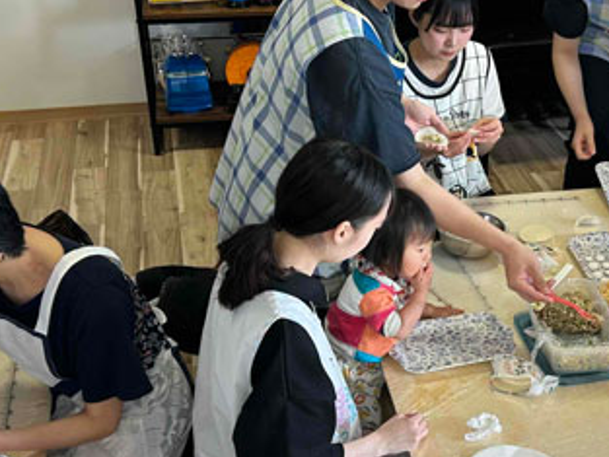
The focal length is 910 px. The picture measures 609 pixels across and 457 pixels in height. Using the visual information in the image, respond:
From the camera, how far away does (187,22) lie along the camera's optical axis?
4.00 metres

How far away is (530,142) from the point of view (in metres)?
4.14

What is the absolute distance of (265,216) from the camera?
2.04 m

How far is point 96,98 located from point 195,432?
2.95 metres

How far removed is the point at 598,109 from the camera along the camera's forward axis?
2806 millimetres

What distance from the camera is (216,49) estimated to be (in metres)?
4.39

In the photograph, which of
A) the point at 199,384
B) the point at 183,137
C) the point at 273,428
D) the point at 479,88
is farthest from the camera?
the point at 183,137

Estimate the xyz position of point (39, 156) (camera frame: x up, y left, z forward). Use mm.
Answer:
(309, 1152, 4170)

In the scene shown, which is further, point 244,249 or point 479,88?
point 479,88

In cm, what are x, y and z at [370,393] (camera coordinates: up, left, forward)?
(-36, -14, 196)

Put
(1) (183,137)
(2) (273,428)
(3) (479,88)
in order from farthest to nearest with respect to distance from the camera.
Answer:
(1) (183,137) > (3) (479,88) > (2) (273,428)

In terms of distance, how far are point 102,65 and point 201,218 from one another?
3.91 ft

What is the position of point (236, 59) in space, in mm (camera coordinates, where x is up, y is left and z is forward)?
(742, 294, 4138)

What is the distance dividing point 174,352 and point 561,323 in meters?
0.90

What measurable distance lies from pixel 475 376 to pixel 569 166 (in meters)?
1.48

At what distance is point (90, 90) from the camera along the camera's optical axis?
14.7ft

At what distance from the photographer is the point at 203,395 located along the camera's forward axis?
175cm

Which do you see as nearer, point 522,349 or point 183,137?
point 522,349

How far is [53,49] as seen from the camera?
436 cm

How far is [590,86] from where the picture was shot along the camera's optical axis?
2.79 m

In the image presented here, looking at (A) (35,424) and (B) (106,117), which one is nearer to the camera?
(A) (35,424)

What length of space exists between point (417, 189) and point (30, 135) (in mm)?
2931

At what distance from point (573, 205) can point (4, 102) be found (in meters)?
3.05
